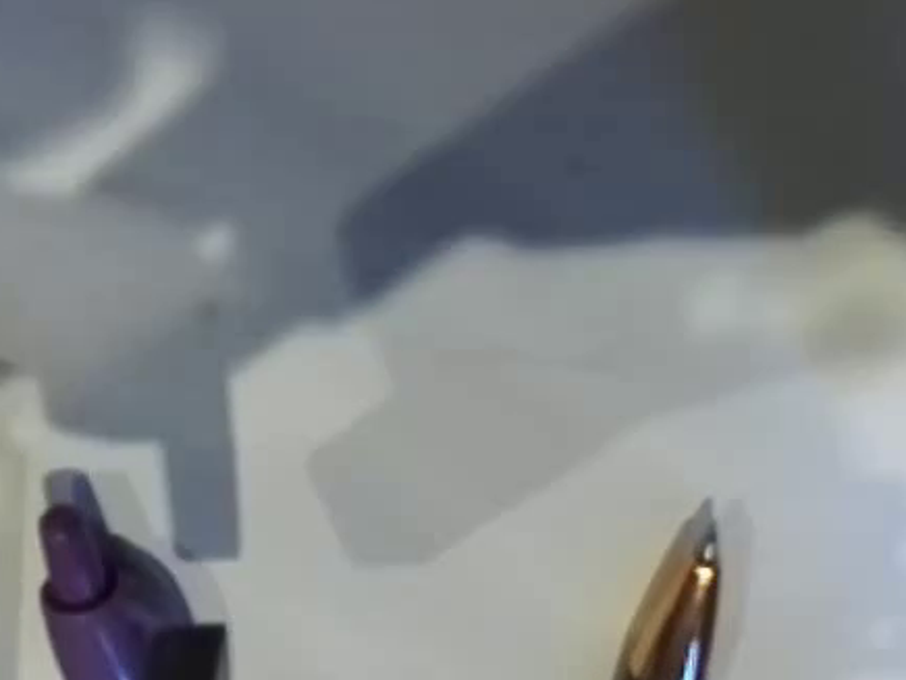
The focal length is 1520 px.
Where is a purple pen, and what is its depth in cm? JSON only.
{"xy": [107, 599], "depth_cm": 16.8}
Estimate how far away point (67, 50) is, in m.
0.134
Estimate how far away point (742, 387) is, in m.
0.166
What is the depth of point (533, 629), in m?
0.188
